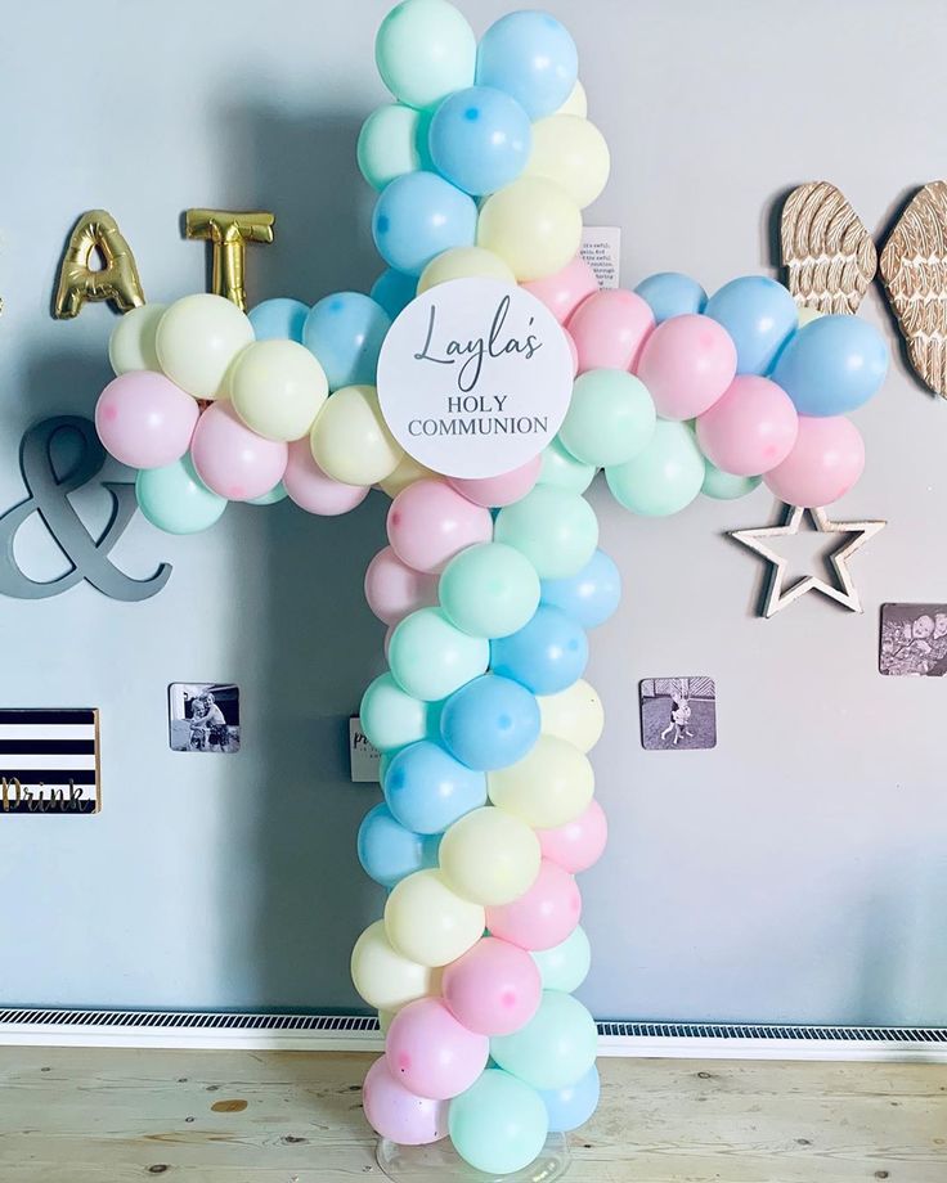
| width of the round white sign at x=474, y=377 | 0.3 m |
